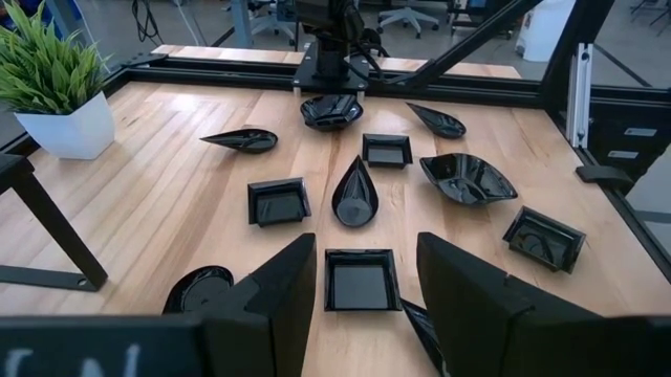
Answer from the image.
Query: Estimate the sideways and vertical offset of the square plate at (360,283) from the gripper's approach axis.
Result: 8 mm to the right, 120 mm down.
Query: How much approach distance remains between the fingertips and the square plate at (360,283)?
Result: About 153 mm.
